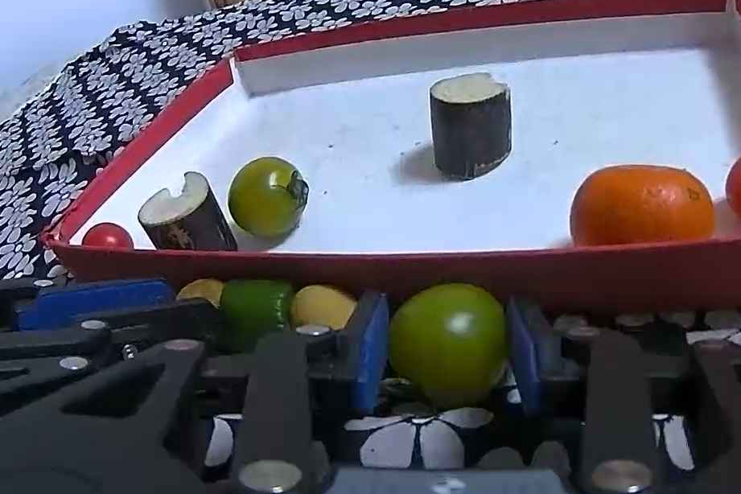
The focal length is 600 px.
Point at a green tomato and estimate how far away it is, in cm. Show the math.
Location: (448, 339)
Edges: (448, 283), (448, 408)
Size in the image = 408 - 283 = 125 px
Real size: about 3.1 cm
Depth = focal length * real size / size in the image = 600 * 3.1 / 125 = 14.9 cm
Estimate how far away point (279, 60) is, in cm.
37.9
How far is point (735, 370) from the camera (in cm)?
7.8
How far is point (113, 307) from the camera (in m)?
0.16
